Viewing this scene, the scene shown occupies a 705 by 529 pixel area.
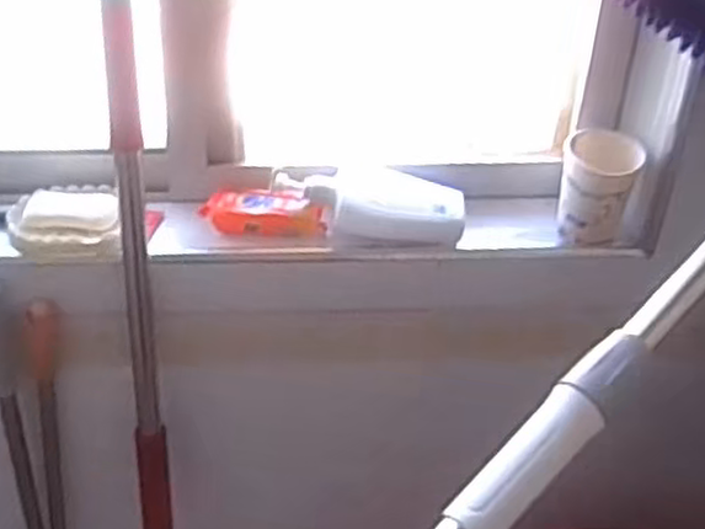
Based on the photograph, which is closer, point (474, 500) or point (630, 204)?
point (474, 500)

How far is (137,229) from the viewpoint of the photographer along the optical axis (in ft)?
2.413

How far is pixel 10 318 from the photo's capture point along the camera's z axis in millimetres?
760

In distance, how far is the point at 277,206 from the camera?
0.786 metres

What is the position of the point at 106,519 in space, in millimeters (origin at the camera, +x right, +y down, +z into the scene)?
(-302, 309, 1022)

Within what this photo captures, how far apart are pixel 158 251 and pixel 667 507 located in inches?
22.59

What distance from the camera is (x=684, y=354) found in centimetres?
88.7

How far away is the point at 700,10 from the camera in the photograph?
61.0 centimetres

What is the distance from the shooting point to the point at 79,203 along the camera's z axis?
0.791 meters

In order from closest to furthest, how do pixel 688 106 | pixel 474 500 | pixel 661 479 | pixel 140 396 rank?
pixel 474 500
pixel 688 106
pixel 140 396
pixel 661 479

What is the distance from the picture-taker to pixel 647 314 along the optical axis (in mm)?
511

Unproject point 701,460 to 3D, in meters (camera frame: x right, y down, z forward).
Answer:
(0.345, 0.192, 0.881)

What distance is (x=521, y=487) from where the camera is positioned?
456 mm

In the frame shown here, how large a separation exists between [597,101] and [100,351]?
0.544 m

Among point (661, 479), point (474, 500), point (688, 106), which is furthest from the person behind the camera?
point (661, 479)

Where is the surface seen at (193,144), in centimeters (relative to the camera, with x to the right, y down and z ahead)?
(-15.7, -11.9, 80.0)

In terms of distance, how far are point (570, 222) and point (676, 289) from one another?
29.0 cm

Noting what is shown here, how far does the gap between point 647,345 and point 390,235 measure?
1.102 feet

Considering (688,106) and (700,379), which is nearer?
(688,106)

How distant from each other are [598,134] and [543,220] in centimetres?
10.3

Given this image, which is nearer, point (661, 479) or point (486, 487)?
point (486, 487)

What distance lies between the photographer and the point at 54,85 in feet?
3.004

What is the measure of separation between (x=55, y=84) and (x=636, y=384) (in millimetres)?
719
